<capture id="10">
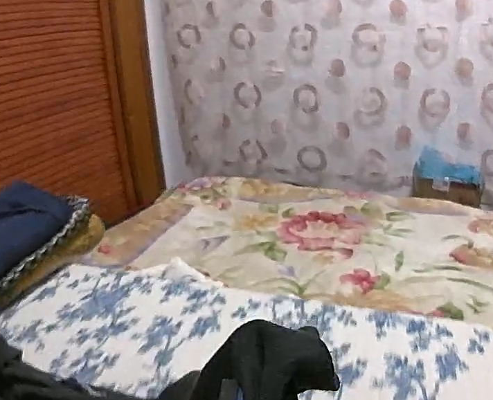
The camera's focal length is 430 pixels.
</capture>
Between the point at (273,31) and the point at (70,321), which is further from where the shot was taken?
point at (273,31)
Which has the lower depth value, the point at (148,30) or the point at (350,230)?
point at (350,230)
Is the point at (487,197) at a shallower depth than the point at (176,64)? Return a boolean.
true
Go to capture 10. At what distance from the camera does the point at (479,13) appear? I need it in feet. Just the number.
5.4
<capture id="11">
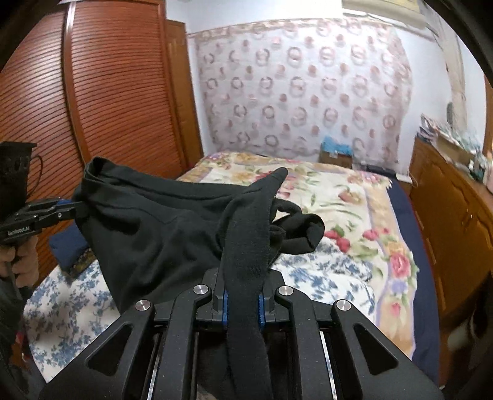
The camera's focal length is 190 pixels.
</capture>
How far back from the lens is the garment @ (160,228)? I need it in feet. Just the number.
0.4
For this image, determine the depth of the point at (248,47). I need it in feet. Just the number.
4.8
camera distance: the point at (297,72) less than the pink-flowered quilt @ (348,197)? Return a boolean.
false
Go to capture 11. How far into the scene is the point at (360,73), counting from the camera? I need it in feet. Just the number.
3.9
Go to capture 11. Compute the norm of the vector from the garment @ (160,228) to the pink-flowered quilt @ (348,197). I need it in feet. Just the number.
3.3
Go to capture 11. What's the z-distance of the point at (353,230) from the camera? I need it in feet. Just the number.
2.3
